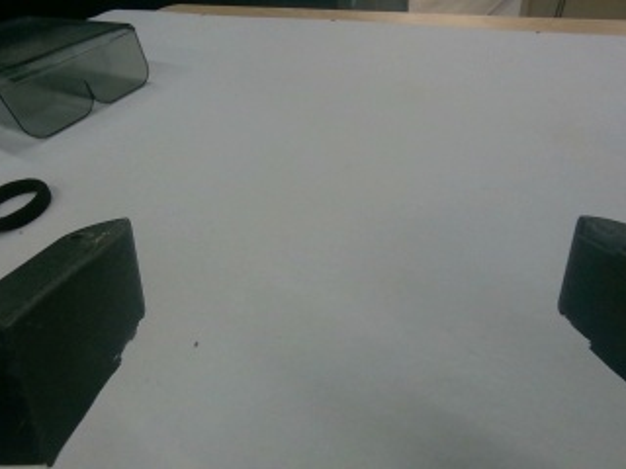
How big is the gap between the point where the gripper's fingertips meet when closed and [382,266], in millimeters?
69

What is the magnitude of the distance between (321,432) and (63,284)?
0.094m

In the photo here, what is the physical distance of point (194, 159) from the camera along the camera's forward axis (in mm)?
270

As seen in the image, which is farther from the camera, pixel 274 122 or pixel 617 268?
pixel 274 122

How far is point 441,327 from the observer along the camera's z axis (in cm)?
15.2

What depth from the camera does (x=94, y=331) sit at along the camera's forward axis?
7.0cm

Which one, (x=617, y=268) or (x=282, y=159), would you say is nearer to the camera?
(x=617, y=268)

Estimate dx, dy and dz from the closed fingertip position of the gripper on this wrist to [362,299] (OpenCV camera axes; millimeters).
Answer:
(9, 19, 54)

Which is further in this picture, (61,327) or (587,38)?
(587,38)

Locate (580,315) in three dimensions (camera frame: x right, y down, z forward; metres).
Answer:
(0.053, 0.016, 0.082)

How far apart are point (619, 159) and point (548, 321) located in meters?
0.114

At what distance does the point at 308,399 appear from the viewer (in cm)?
13.9

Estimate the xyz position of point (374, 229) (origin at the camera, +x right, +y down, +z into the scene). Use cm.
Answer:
(2.9, -0.2, 19.6)

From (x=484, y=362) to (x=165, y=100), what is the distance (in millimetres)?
317

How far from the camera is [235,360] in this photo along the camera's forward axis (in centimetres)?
15.4

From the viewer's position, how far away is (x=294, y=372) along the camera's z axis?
0.147m

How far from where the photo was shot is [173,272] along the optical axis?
0.637 feet

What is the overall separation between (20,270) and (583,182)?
220mm

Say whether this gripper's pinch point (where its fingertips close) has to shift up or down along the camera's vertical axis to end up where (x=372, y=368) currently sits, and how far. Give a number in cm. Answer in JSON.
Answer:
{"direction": "down", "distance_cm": 3.9}

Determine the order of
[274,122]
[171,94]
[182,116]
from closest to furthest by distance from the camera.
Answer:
[274,122] → [182,116] → [171,94]

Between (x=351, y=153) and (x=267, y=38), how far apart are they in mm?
257

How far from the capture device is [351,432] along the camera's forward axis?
12.9 centimetres

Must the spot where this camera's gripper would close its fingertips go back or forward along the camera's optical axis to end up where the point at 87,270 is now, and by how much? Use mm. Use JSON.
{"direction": "back", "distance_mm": 44}

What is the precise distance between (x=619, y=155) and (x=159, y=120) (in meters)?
0.295

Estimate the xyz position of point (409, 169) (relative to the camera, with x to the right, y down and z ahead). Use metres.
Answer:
(0.052, -0.035, 0.227)

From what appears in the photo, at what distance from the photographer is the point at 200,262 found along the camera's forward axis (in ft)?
0.643

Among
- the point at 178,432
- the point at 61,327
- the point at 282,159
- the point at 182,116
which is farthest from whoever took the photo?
the point at 182,116
